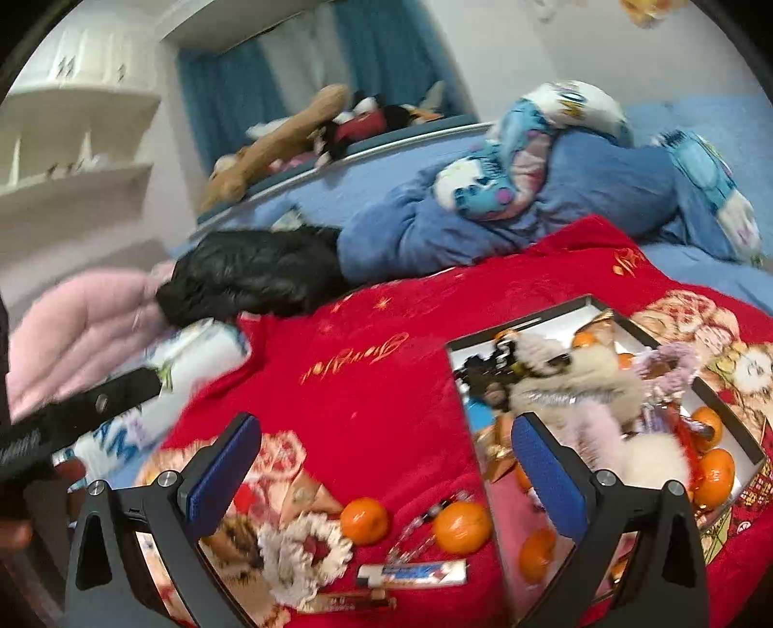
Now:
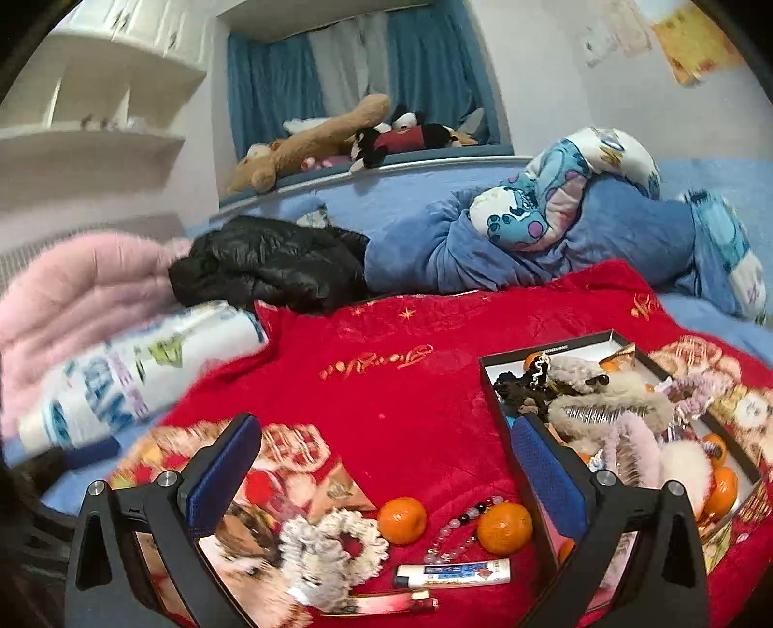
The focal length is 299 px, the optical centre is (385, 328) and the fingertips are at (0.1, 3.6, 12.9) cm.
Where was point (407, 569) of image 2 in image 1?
[367, 569]
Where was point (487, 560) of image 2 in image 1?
[444, 560]
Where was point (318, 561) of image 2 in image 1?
[289, 563]
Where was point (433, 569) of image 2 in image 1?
[390, 570]
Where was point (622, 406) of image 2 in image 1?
[589, 388]
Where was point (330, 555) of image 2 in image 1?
[293, 558]
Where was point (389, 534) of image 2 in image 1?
[351, 535]
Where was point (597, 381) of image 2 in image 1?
[560, 361]
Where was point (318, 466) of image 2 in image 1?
[295, 471]
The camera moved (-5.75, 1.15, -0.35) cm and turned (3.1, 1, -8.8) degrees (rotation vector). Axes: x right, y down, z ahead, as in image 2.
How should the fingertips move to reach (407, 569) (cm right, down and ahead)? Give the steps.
Same point in image 1: (367, 569)
Lens distortion: too large to triangulate
Depth by eye ~ 15.5 cm
Right of the camera ~ 1.5 cm
Down from the camera ~ 16.5 cm
Offset = (right, down, depth) - fingertips = (1.5, 16.5, 15.5) - (0.1, 3.6, 12.9) = (1.4, 12.9, 2.6) cm
Between the fingers? no
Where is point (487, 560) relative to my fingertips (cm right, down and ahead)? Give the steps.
Same point in image 1: (444, 560)
Lens distortion: too large to triangulate
Depth by eye ~ 15.4 cm
Right of the camera ~ 7.2 cm
Down from the camera ~ 16.3 cm
Offset = (right, down, depth) - fingertips = (7.2, 16.3, 15.4) - (0.1, 3.6, 12.9) = (7.1, 12.7, 2.5) cm
Between the fingers? no
